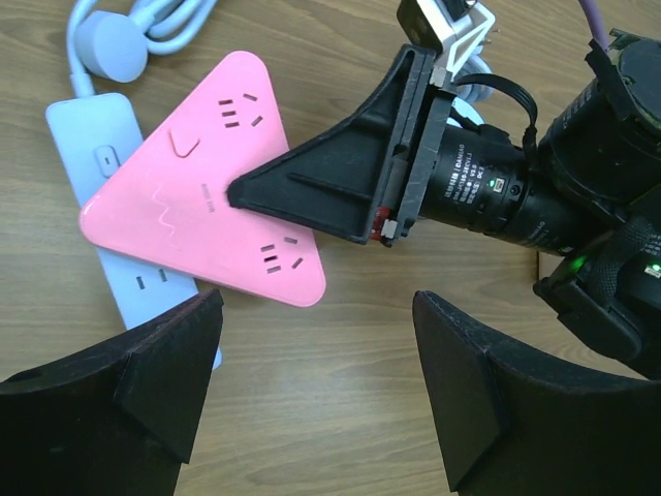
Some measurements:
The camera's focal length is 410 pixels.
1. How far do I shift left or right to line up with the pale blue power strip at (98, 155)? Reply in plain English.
Around 12.0 cm to the left.
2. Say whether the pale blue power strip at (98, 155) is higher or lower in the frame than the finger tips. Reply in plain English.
The pale blue power strip at (98, 155) is higher in the frame.
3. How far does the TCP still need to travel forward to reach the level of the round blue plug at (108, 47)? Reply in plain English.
About 15.1 cm.
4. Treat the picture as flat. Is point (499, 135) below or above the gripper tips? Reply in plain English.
In the picture, point (499, 135) is above the gripper tips.
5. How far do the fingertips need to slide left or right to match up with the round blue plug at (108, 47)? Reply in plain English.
About 12.0 cm to the left, I think.
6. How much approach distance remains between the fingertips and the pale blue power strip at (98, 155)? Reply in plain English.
9.6 cm in the pointing direction.
